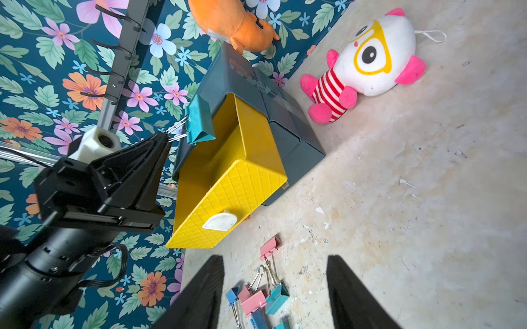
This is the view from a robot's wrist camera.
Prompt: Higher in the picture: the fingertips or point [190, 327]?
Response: the fingertips

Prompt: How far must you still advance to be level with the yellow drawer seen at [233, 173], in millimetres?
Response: 92 mm

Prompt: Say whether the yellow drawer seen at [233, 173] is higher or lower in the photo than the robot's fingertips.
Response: higher

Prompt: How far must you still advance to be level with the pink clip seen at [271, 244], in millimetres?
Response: 200 mm

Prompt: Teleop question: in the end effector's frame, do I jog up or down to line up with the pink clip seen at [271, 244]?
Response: down

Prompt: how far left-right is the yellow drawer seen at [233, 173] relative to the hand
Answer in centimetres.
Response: 3.8 cm to the left

